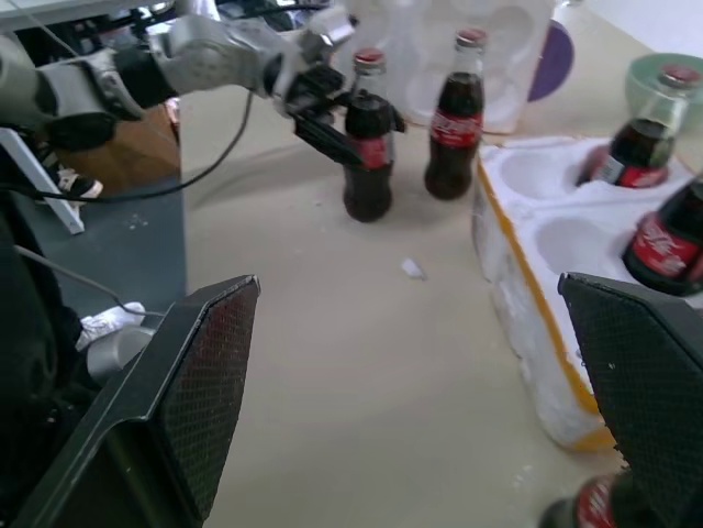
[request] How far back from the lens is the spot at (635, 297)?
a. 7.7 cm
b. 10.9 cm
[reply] a
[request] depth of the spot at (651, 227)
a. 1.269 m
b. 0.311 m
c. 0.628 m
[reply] b
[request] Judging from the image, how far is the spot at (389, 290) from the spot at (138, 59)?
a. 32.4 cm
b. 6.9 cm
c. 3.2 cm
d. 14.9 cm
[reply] a
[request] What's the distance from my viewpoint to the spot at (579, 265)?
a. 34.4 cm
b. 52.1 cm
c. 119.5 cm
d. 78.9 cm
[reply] a
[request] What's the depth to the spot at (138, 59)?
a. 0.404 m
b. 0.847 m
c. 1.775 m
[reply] a
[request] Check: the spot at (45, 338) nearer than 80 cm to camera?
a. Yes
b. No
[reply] a
